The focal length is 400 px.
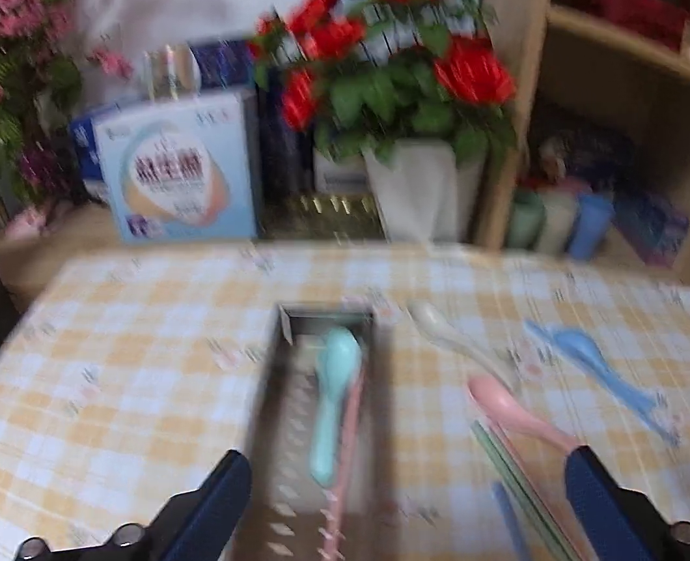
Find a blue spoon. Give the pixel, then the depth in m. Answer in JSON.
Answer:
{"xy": [598, 371], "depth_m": 0.356}

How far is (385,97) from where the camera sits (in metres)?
0.350

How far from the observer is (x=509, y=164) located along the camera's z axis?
44.6 centimetres

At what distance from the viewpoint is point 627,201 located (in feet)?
2.191

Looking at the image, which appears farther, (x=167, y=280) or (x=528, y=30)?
(x=167, y=280)

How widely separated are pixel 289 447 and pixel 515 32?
51.4 centimetres

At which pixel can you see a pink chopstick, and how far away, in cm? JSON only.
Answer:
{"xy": [341, 491], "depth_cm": 26.9}

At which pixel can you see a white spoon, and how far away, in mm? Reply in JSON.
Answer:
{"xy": [448, 338], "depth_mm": 401}

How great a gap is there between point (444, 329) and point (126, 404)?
1.105 feet

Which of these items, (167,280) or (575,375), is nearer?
(575,375)

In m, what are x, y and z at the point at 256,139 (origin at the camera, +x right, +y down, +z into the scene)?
(-0.147, -0.229, 0.614)

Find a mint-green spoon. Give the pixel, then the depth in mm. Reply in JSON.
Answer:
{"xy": [334, 400], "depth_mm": 327}

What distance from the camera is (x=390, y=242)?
0.589m

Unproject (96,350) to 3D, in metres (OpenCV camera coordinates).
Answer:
(-0.298, 0.070, 0.405)

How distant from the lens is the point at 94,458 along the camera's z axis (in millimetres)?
291

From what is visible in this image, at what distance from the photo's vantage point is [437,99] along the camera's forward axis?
0.385 meters

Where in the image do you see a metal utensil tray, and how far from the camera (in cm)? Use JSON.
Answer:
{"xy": [279, 491], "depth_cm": 27.4}

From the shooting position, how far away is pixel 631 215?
2.145 ft

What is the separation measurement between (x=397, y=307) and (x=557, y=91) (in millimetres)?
594

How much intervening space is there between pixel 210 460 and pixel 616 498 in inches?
12.10

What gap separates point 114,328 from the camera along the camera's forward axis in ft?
1.432

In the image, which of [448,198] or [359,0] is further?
[448,198]

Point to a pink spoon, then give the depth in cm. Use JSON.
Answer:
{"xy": [517, 410], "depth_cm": 31.9}
